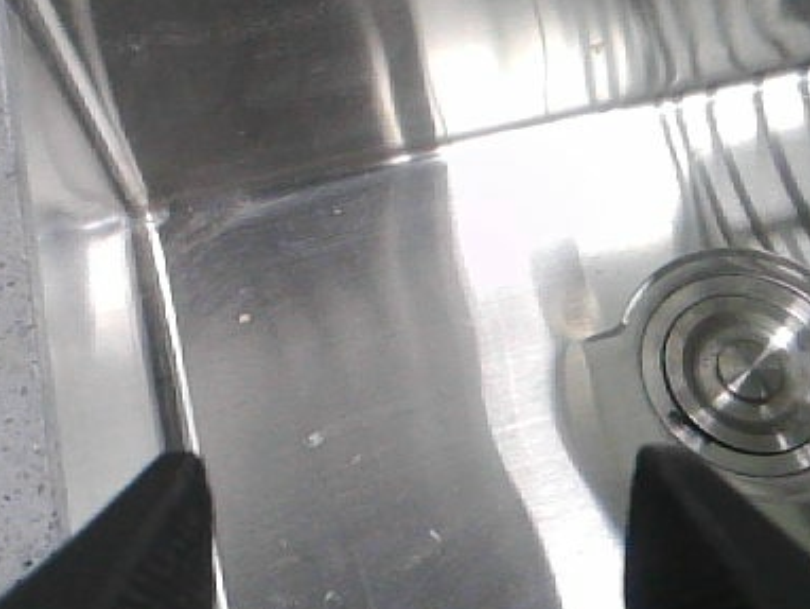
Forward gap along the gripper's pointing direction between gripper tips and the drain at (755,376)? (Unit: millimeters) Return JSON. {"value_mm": 363}
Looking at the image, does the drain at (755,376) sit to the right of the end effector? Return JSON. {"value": true}
